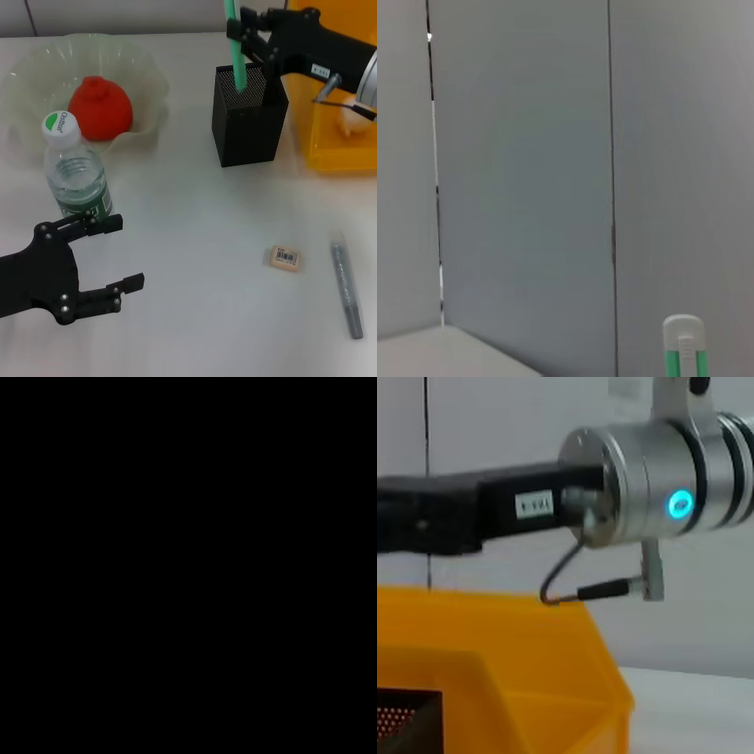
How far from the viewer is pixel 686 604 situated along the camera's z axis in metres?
0.847

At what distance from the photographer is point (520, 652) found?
0.560 metres

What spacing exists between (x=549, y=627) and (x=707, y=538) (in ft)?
1.044

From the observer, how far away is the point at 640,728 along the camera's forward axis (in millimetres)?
693

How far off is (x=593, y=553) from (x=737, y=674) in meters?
0.172

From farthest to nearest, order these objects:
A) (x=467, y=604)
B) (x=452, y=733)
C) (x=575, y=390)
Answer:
(x=575, y=390)
(x=467, y=604)
(x=452, y=733)

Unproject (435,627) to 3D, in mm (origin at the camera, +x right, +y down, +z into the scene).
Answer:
(-80, 38, 578)

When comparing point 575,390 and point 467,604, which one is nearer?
point 467,604

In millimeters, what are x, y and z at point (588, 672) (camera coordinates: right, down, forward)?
(14, 63, 548)

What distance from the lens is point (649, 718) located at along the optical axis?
2.351 ft

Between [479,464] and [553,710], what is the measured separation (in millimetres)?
389

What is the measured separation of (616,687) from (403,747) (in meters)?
0.202

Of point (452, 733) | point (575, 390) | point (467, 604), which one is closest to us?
point (452, 733)

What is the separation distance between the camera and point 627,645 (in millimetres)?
871

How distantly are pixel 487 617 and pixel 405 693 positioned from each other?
15.7 cm

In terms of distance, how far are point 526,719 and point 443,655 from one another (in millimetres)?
134

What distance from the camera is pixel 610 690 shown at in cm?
54.6

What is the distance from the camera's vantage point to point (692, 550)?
83.8 cm

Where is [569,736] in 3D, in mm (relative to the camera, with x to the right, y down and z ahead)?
(2, 99, 542)

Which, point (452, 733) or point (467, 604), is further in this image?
point (467, 604)

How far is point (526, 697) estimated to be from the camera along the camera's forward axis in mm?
562

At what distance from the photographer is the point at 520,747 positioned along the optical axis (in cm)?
43.1
